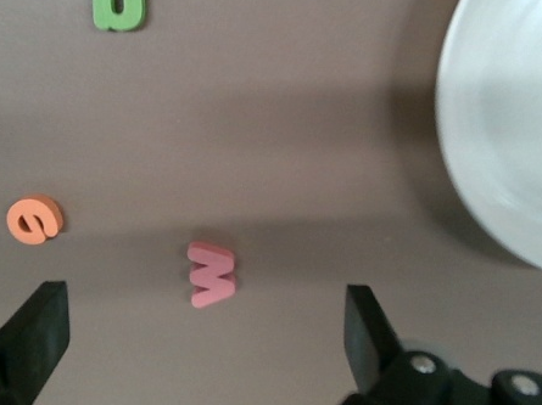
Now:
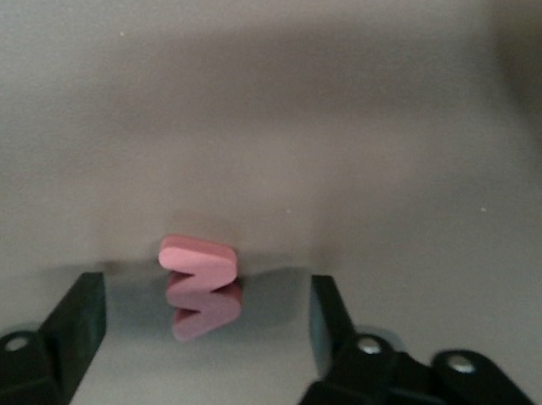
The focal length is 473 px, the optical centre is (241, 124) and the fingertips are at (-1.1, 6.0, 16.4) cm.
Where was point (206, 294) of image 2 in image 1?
[214, 278]
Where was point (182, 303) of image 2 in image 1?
[199, 283]
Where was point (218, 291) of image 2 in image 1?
[221, 276]
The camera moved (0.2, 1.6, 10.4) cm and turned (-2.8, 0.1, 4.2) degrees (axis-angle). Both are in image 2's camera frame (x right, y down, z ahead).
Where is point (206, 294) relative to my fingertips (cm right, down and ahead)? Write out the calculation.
Match in image 1: (214, 278)
Lens distortion: small
With the camera's turn undone = (214, 278) rotated by (2.8, -0.1, -4.2) degrees = (224, 254)
Disparity in y = 254 - 294 = -40 px
Pixels from centre = 254 - 124 = 130 px
Depth = (focal length · move down - pixels from centre · move ahead) / disparity = (473 · 1.6 - 130 · 10.4) / (-40) = (756.8 - 1352) / (-40) = -595.2 / (-40) = 14.9 cm
Right of the camera = (x - centre x) · depth / focal length = (206 - 241) · 14.9 / 473 = -1.1 cm
Down from the camera = (y - centre y) · depth / focal length = (294 - 124) · 14.9 / 473 = 5.4 cm
From the fingertips = (right, down, depth) - fingertips = (-1.1, 5.4, 14.9) - (-1.1, 6.0, 16.4) = (0.0, -0.6, -1.5) cm
Between the fingers? yes
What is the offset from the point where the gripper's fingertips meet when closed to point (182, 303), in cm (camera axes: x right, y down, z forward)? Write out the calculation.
Match in image 1: (199, 283)
Lens distortion: small
With the camera's turn undone = (199, 283) rotated by (2.8, -0.1, -4.2) degrees = (210, 260)
Disparity in y = 260 - 303 = -43 px
Pixels from centre = 260 - 124 = 136 px
Depth = (focal length · move down - pixels from centre · move ahead) / disparity = (473 · 1.6 - 136 · 10.4) / (-43) = (756.8 - 1414.4) / (-43) = -657.6 / (-43) = 15.3 cm
Right of the camera = (x - centre x) · depth / focal length = (182 - 241) · 15.3 / 473 = -1.9 cm
Down from the camera = (y - centre y) · depth / focal length = (303 - 124) · 15.3 / 473 = 5.8 cm
From the fingertips = (right, down, depth) - fingertips = (-1.9, 5.8, 15.3) - (-1.1, 6.0, 16.4) = (-0.8, -0.2, -1.1) cm
Between the fingers? yes
